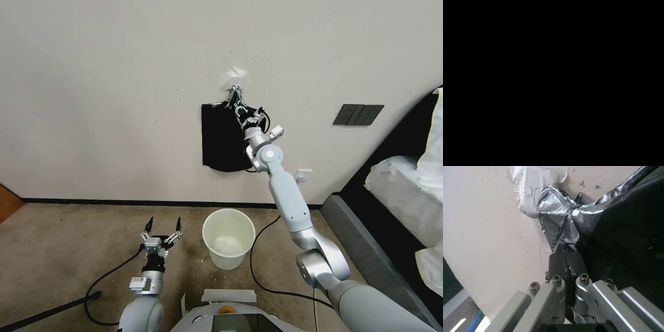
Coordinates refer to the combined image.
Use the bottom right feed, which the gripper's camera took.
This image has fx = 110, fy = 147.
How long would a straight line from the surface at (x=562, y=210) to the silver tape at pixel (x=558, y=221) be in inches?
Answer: 0.4 inches.
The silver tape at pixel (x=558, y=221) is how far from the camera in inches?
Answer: 4.9 inches.
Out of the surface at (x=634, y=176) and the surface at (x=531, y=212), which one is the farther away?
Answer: The surface at (x=531, y=212).
